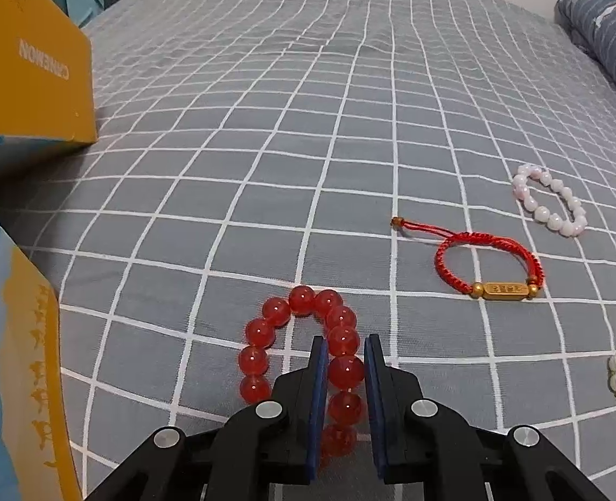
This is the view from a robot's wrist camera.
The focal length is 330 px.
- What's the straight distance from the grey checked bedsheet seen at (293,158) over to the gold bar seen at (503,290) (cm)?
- 16.8 centimeters
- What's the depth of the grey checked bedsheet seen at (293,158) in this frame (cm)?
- 23.9 centimeters
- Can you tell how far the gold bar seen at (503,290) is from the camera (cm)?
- 15.9 centimeters
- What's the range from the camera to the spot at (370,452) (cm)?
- 11.8 centimeters
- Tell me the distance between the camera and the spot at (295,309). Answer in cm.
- 15.7 centimeters
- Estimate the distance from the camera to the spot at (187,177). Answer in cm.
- 22.5 centimeters
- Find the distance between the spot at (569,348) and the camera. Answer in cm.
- 13.8 centimeters
